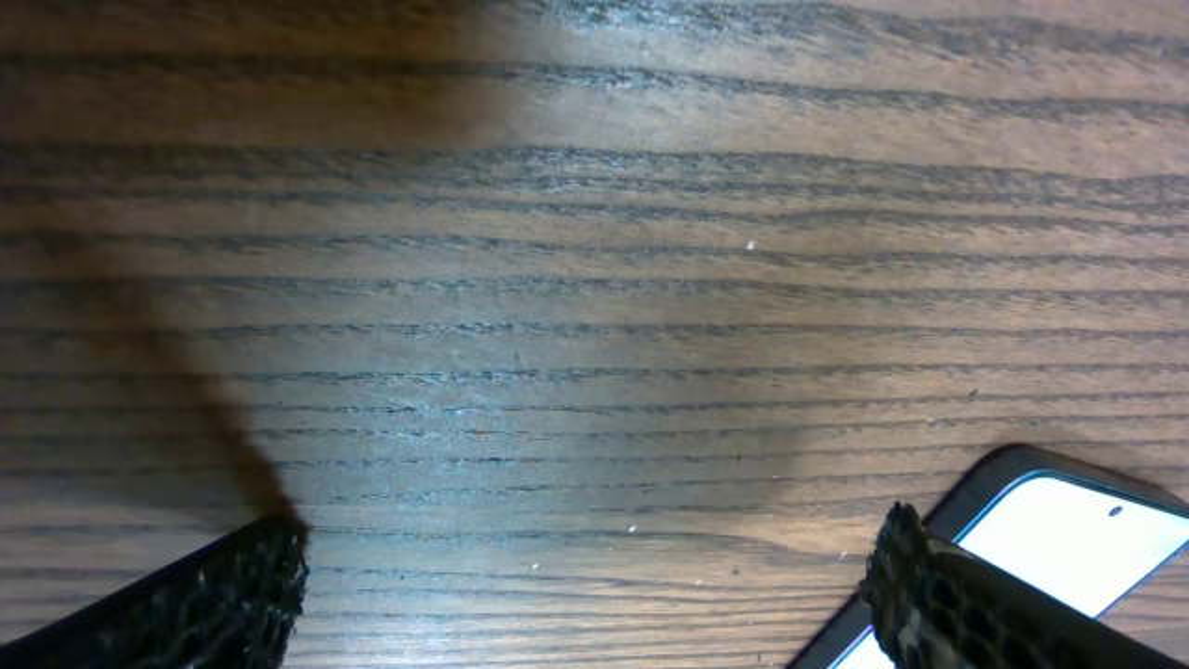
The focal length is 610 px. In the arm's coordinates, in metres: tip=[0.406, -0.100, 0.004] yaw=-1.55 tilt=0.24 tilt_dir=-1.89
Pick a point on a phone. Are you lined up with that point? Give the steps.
Phone: pixel (1074, 526)
Going straight down, the gripper lands at: (575, 495)
Offset right in the image ≈ 0.112 m
Offset up in the image ≈ -0.027 m
Image right, in the arm's axes = (cos(yaw), sin(yaw)) = (cos(-1.55), sin(-1.55)) = (0.021, -1.000)
Image up, in the arm's axes = (-sin(yaw), cos(yaw)) = (1.000, 0.021)
Move = offset right × image right + offset up × image up = 0.112 × (0.021, -1.000) + (-0.027) × (1.000, 0.021) = (-0.025, -0.113) m
Target = tip + move = (0.406, -0.100) + (-0.025, -0.113) = (0.381, -0.213) m
Distance to move = √((-0.025)² + (-0.113)²) = 0.116 m
Lined up (within 0.02 m)? 0.116 ≥ 0.02, so no
